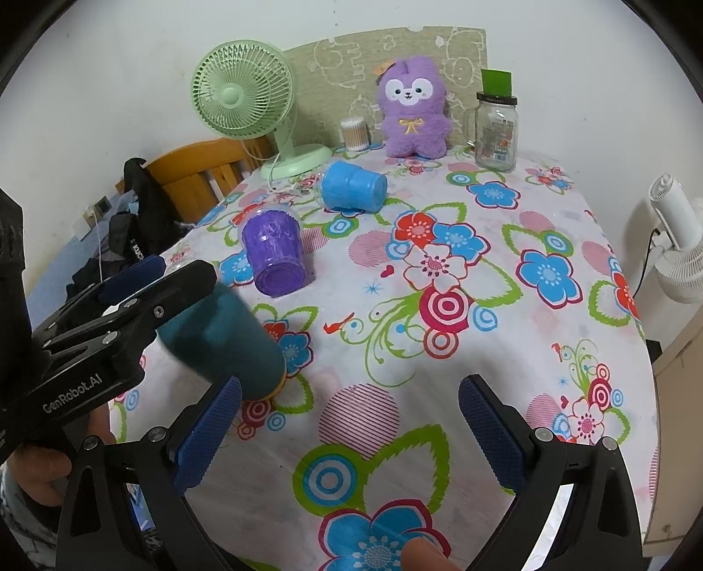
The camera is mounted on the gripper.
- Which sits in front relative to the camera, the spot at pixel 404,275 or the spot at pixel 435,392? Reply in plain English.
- The closer one is the spot at pixel 435,392.
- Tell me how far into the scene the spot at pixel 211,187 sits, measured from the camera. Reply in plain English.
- Maybe 80.0cm.
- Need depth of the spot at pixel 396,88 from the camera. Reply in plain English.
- Maybe 38.8cm.
